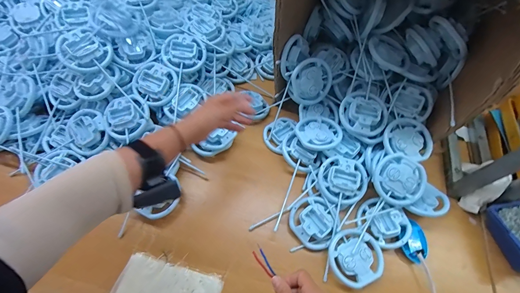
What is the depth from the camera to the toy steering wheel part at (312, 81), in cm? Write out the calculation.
Edges: (311, 57), (310, 104)
Actual size across the view ≈ 11.0 cm
Size in the image = √((311 − 310)² + (104 − 57)²) = 47 px
Focal length ≈ 250 px
Depth = focal length × actual size / size in the image = 250 × 11.0 / 47 = 58.5 cm
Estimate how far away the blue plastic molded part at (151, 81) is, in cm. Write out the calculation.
Edges: (131, 83), (177, 83)
Actual size across the view ≈ 10.8 cm
Size in the image = 177 − 131 = 46 px
Depth = focal length × actual size / size in the image = 250 × 10.8 / 46 = 58.7 cm
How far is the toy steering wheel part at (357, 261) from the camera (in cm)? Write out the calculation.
Edges: (356, 228), (356, 289)
Actual size across the view ≈ 11.7 cm
Size in the image = 289 − 228 = 61 px
Depth = focal length × actual size / size in the image = 250 × 11.7 / 61 = 48.0 cm
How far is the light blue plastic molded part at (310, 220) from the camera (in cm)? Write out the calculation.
Edges: (313, 196), (313, 250)
Actual size across the view ≈ 11.3 cm
Size in the image = 250 − 196 = 54 px
Depth = focal length × actual size / size in the image = 250 × 11.3 / 54 = 52.3 cm
